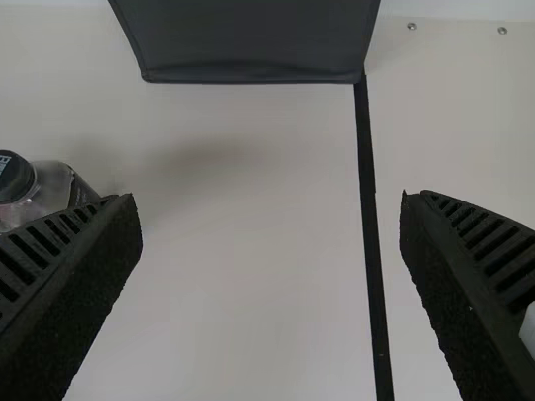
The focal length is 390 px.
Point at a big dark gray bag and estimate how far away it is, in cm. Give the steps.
Pixel: (234, 11)
Edges: (114, 10), (376, 10)
Size in the image = 376 - 114 = 262 px
Real size ≈ 28.6 cm
Depth = focal length * real size / size in the image = 390 * 28.6 / 262 = 42.6 cm
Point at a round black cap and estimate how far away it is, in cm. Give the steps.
Pixel: (5, 176)
Edges: (6, 150), (6, 202)
Size in the image = 202 - 150 = 52 px
Real size ≈ 4.0 cm
Depth = focal length * real size / size in the image = 390 * 4.0 / 52 = 30.0 cm
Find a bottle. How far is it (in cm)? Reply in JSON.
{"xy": [21, 191], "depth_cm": 29.3}
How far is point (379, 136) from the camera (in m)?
0.506
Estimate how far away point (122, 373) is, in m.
0.378
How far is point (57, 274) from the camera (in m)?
0.079
